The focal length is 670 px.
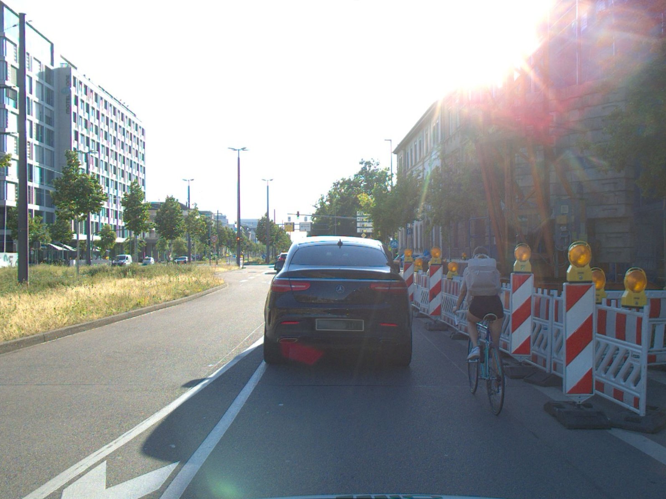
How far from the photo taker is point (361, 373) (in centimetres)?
866

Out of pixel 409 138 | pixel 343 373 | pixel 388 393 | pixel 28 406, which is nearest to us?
pixel 28 406

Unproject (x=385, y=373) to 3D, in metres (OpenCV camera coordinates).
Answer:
(0.67, 1.51, 8.58)

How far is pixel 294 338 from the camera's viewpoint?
8.27 metres

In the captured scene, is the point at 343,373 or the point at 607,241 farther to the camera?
the point at 607,241

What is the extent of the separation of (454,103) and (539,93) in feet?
102

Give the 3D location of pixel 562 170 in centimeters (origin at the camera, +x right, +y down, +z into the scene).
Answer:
(551, -180, 1593)

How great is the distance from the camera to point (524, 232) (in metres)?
16.6

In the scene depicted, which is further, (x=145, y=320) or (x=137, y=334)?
(x=145, y=320)

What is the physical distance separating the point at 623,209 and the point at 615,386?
29.5 feet

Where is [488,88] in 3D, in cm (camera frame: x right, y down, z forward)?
(332, -327, 1419)

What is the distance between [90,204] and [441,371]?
24.3 m

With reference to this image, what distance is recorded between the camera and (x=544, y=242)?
54.0 feet

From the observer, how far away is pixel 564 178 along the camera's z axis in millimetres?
14376

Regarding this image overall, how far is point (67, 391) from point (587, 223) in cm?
1082

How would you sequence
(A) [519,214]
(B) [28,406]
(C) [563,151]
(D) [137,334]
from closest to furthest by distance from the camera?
(B) [28,406], (D) [137,334], (A) [519,214], (C) [563,151]

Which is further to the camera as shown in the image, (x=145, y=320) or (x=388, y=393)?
(x=145, y=320)

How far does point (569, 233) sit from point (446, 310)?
9.62 ft

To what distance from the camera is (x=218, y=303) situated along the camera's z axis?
20.4 metres

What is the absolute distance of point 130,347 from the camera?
10693 millimetres

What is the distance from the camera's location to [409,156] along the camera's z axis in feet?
215

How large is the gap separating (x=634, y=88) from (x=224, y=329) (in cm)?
850

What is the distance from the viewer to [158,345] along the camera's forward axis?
10.9 metres
